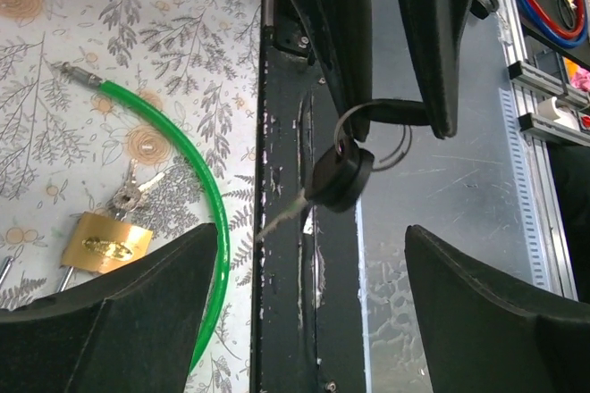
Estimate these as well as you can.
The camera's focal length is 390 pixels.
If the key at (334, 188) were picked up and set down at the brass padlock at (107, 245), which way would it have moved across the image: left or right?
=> left
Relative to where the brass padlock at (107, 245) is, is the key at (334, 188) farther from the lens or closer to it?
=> closer
